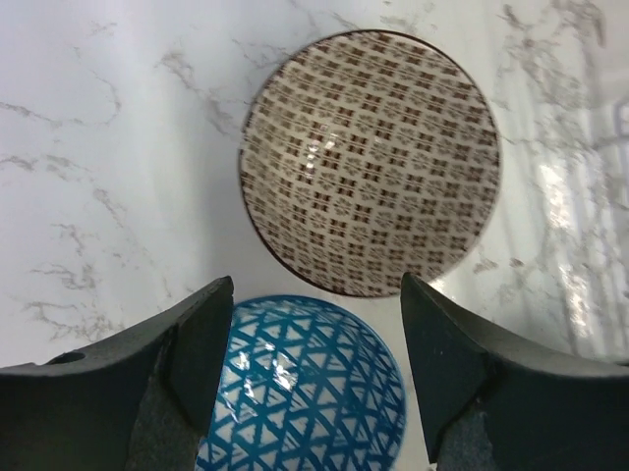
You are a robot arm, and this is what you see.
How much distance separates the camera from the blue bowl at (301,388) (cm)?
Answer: 22.4 cm
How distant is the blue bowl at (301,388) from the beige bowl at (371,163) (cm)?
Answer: 13.6 cm
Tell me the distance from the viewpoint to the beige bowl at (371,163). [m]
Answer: 0.218 m
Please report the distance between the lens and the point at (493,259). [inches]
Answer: 9.5 in
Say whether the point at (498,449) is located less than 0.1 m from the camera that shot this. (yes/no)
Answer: yes
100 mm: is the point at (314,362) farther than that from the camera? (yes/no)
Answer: yes
